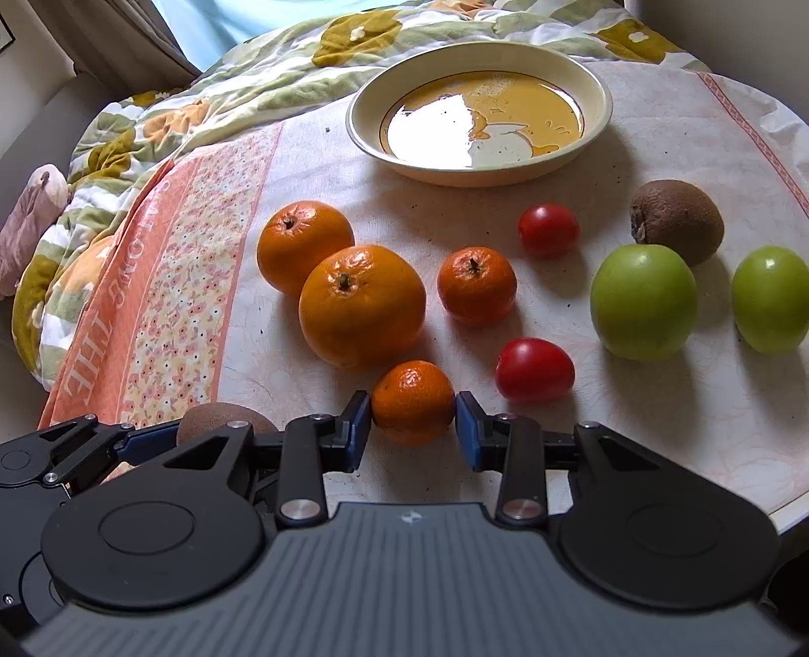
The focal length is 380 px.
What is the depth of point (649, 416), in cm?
14.6
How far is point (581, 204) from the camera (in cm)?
21.2
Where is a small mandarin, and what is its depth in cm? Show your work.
Pixel: (413, 402)
Endpoints: (413, 360), (413, 445)
Span in the image = 445 − 360 = 85 px
Actual span ≈ 3.2 cm
Distance = focal length × actual span ÷ span in the image = 380 × 3.2 ÷ 85 = 14.3 cm
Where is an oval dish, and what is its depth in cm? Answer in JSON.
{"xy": [597, 96], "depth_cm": 21.9}
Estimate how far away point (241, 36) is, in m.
1.14
